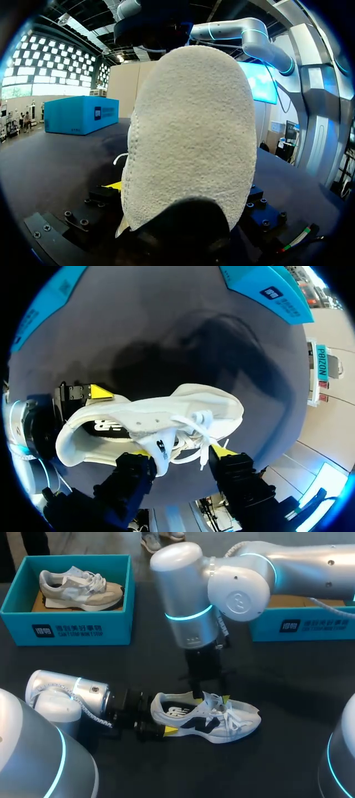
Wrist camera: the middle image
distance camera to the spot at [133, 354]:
16.8 centimeters
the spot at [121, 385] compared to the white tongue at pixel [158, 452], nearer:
the white tongue at pixel [158, 452]
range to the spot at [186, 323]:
17.7 centimeters
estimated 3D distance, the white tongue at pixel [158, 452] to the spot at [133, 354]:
15.7 centimeters
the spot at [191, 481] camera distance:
26.8 centimeters
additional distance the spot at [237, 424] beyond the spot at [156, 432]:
8.8 centimeters
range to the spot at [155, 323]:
16.4 centimeters
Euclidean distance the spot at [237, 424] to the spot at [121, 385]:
20.8 centimeters
